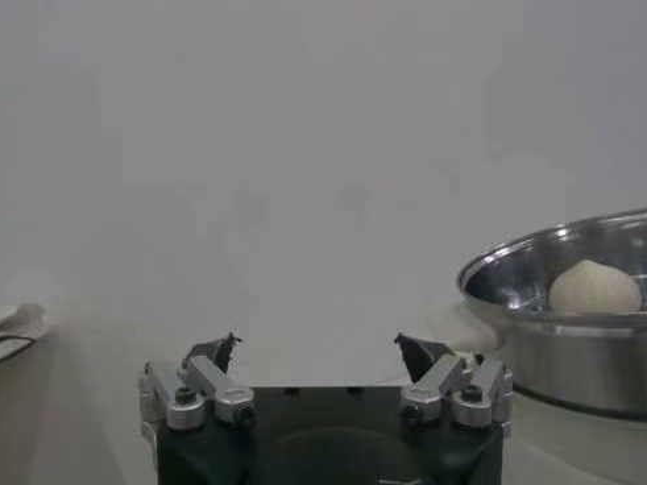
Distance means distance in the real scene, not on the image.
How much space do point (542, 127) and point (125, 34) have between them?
0.65 m

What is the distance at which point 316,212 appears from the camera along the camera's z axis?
0.68 m

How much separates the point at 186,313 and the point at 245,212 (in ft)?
0.64

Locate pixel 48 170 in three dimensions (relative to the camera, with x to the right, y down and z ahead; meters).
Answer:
(-0.453, -0.118, 0.678)

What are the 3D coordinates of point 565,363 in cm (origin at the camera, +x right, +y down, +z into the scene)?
(16.8, 8.4, 31.1)

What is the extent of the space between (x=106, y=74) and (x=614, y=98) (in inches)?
30.72

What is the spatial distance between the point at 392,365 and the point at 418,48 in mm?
498

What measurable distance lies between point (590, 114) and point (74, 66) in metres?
0.80

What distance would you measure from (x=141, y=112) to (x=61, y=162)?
16.1 centimetres

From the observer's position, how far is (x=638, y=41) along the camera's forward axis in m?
0.67

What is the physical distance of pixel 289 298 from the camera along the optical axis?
70.3 centimetres

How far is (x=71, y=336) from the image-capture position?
71.2cm

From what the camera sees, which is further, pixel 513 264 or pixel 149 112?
pixel 149 112

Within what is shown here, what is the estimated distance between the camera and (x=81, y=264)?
69.5 cm

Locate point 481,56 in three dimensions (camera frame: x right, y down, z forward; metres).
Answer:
(0.233, -0.276, 0.659)

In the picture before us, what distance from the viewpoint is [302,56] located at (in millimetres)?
646

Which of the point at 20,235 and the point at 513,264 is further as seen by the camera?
the point at 20,235

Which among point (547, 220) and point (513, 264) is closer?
point (513, 264)

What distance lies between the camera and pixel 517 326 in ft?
1.10

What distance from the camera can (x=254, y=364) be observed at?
719mm

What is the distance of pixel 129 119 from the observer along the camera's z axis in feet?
2.17
